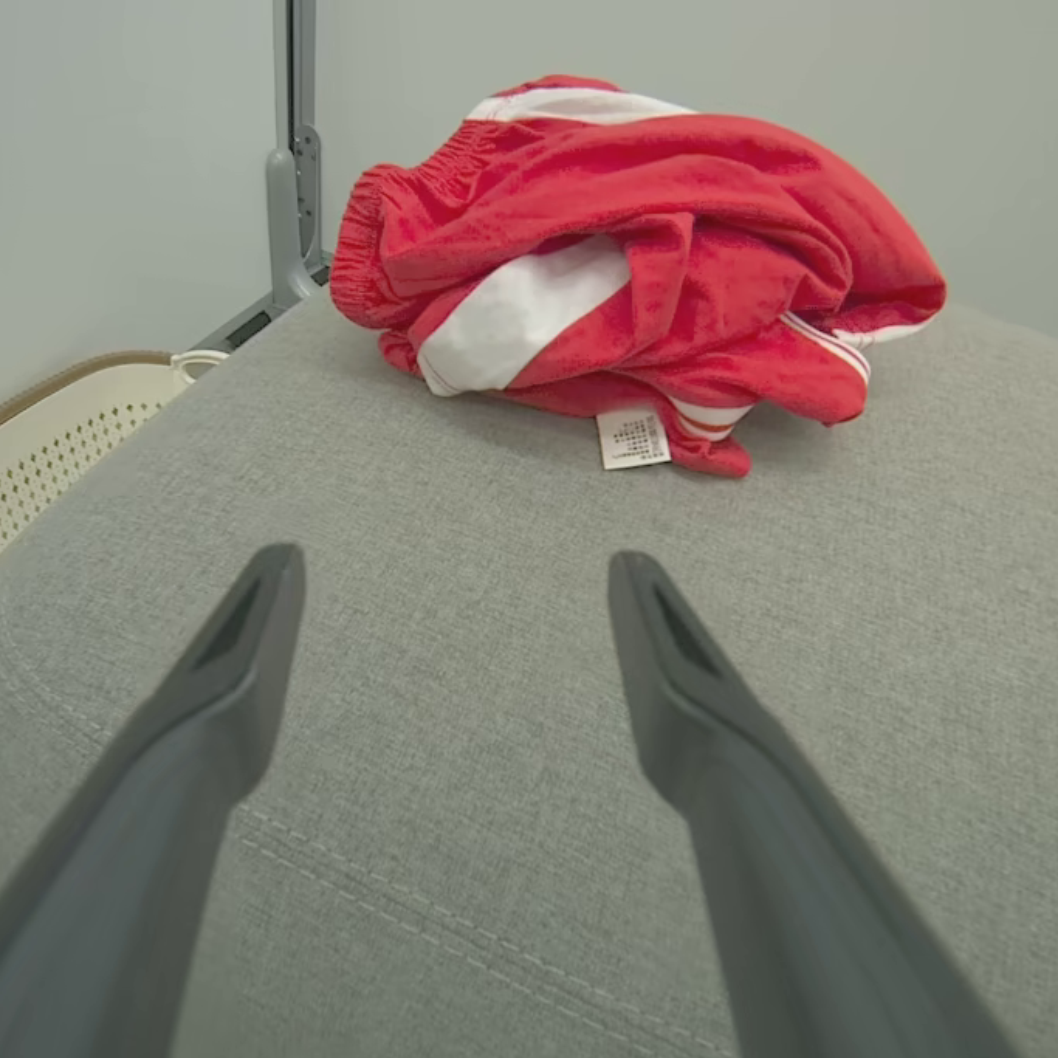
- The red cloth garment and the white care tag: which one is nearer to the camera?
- the red cloth garment
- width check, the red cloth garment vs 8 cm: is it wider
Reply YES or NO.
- YES
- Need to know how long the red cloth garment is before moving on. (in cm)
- approx. 23.5 cm
